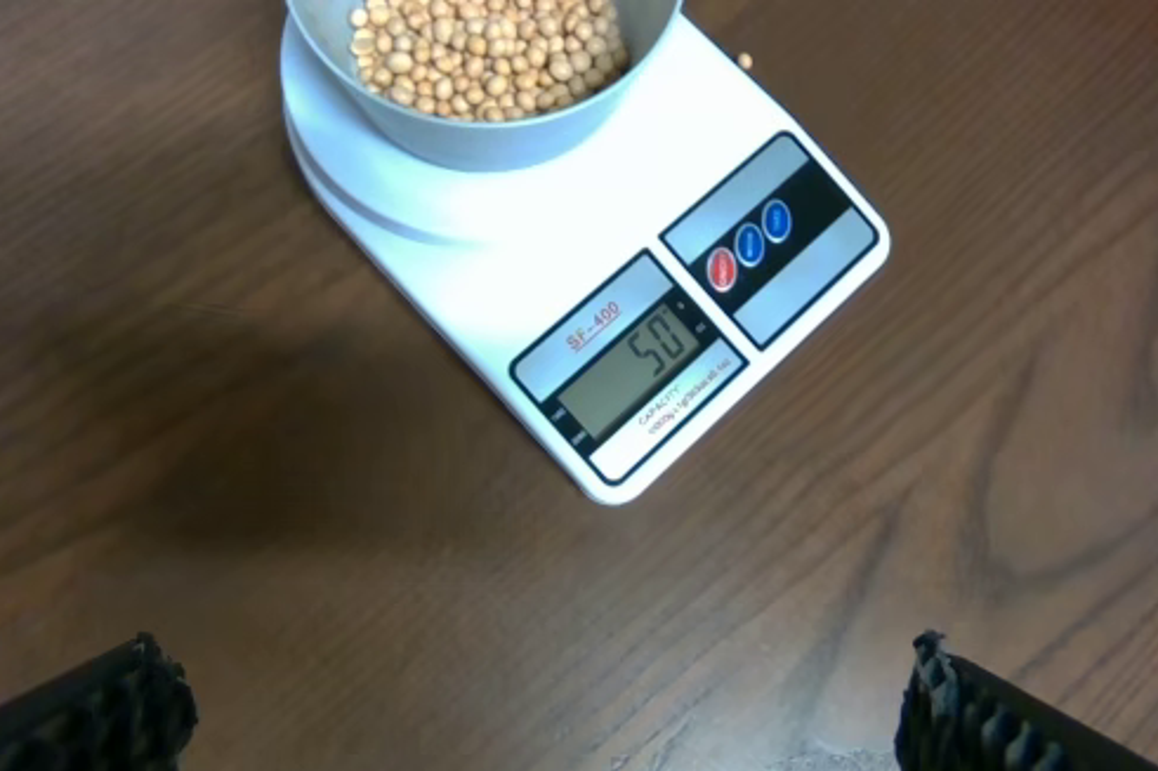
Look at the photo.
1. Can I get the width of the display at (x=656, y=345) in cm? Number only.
2.0
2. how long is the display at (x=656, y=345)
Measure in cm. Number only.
5.1
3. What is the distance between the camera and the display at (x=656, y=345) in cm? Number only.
26.8
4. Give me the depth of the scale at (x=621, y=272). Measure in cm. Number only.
26.9
